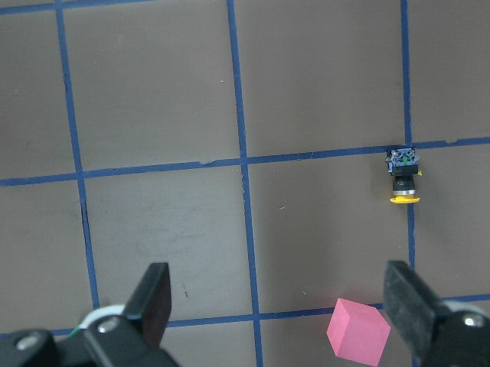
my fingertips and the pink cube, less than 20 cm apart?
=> no
